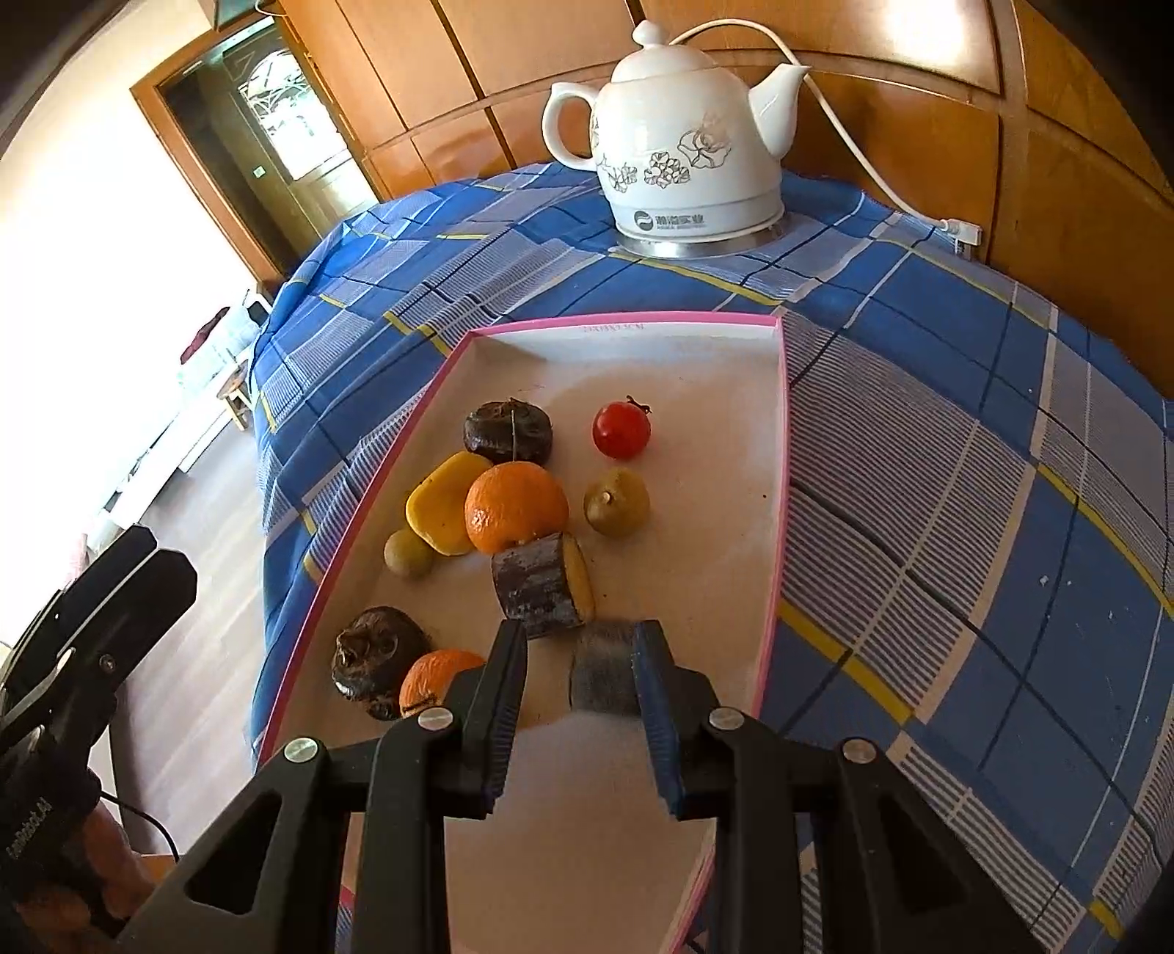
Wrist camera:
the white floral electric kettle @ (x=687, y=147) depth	0.22 m
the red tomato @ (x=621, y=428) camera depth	0.19 m
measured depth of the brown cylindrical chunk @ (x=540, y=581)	0.15 m
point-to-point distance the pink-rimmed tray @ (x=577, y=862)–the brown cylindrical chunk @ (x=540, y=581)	0.10 m
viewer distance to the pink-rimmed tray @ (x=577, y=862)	0.12 m
